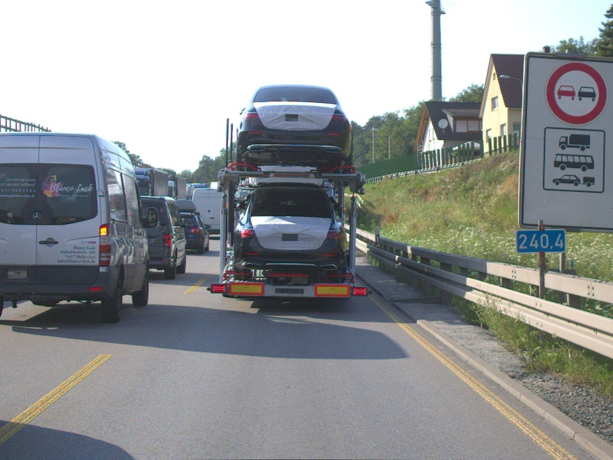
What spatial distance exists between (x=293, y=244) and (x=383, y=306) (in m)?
3.16

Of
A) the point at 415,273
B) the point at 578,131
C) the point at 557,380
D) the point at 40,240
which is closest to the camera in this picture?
the point at 557,380

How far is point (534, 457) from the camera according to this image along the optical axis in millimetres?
8397

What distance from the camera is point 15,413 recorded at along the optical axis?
33.0 ft

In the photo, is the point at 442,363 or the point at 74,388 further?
the point at 442,363

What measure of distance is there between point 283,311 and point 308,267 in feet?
3.86

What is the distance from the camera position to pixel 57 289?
17.1 metres

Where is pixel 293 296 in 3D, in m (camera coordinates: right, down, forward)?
(-0.21, 1.04, 20.85)

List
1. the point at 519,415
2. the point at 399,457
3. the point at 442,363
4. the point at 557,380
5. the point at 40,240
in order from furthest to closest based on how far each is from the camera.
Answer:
the point at 40,240 > the point at 442,363 > the point at 557,380 > the point at 519,415 > the point at 399,457

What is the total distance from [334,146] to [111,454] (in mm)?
12519

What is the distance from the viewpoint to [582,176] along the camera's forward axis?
49.3ft

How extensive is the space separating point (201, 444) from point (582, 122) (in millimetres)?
7853

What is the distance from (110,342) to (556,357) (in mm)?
5505

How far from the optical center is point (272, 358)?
46.8 feet

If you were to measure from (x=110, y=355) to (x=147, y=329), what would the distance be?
11.2 ft

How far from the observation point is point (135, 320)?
19112 millimetres

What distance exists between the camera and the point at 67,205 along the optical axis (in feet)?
56.3

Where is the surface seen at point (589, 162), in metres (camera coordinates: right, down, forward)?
(3.24, -0.76, 15.07)

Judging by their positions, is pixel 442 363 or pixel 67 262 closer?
pixel 442 363

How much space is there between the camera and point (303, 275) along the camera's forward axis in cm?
2227

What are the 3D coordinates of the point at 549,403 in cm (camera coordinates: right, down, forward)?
(195, 138, 1053)

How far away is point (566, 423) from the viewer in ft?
31.1
